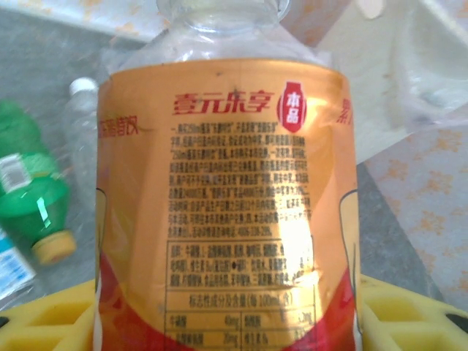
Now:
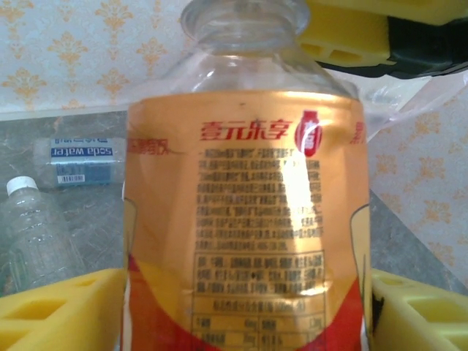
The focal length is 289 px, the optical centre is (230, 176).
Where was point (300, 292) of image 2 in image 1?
moved
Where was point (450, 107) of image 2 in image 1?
out of view
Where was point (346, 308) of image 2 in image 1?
moved
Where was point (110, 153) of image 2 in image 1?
hidden
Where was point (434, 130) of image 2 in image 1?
[452, 148]
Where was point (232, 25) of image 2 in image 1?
moved
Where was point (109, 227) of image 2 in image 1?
hidden
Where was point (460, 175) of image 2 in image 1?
[463, 194]
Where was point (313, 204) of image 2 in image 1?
moved
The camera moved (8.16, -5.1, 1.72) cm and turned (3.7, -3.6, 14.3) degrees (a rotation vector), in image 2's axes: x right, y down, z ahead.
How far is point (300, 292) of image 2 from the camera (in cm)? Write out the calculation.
Same point in image 1: it moved, so can't triangulate
Depth by eye ≈ 6.0 cm
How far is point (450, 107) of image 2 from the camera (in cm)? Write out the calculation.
Same point in image 1: out of view, so can't triangulate
Depth by eye ≈ 54.7 cm
